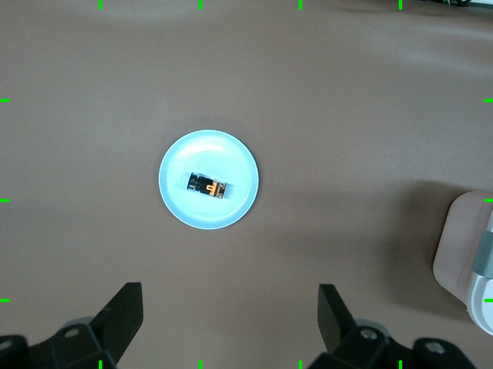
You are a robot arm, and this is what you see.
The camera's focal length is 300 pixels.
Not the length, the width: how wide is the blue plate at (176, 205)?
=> About 18.9 cm
